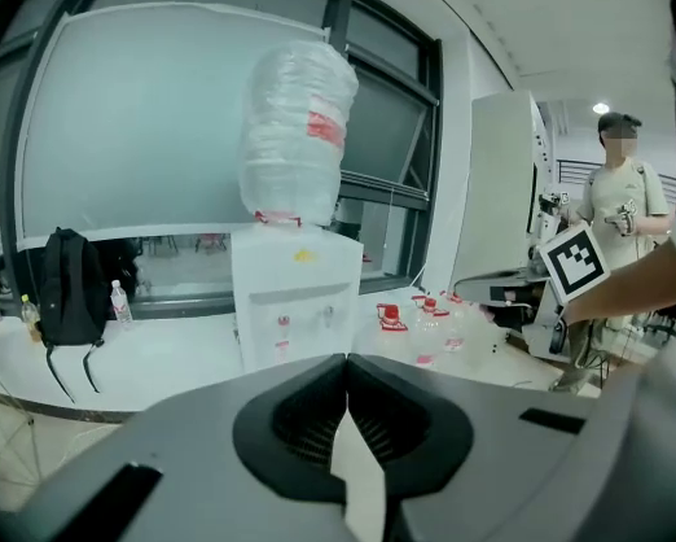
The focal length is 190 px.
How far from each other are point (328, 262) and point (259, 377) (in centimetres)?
35.6

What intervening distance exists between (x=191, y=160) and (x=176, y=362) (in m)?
0.841

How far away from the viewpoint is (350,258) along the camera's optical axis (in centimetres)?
46.0

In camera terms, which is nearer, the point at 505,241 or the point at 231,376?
the point at 231,376

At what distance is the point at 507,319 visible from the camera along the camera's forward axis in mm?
234

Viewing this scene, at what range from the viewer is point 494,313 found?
246 millimetres

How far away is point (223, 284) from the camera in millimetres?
983

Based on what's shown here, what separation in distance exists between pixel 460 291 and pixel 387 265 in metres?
1.530

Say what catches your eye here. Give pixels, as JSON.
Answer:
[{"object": "large clear plastic bottle", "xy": [297, 131]}]

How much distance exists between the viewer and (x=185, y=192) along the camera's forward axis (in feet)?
2.349

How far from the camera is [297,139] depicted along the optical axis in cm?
34.1

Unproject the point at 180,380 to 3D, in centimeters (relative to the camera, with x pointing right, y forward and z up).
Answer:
(-61.0, 60.0, -43.9)

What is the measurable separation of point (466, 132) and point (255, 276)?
154.7cm

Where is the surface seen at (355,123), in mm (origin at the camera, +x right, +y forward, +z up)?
(104, 999, 893)

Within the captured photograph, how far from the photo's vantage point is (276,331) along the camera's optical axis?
45.9cm

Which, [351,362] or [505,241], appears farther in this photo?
[505,241]

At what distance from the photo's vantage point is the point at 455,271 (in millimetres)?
1250

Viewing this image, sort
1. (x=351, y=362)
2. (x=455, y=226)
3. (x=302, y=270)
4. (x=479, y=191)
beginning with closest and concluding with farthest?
(x=351, y=362) → (x=302, y=270) → (x=479, y=191) → (x=455, y=226)
